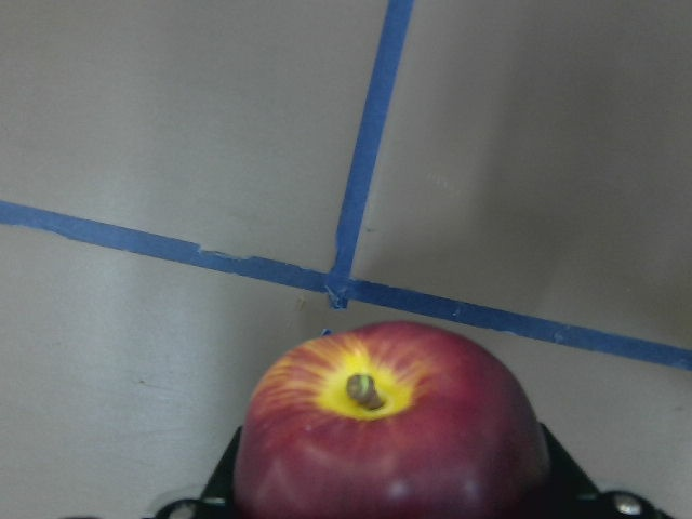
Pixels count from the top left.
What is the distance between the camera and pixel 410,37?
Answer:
I'd estimate 20.2 cm.
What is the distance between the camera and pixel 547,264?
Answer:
I'd estimate 22.2 cm.
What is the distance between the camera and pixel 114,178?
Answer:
I'd estimate 21.0 cm.
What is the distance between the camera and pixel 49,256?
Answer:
I'd estimate 21.6 cm.
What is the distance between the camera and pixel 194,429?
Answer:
I'd estimate 23.3 cm.
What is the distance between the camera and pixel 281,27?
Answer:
I'd estimate 20.0 cm.
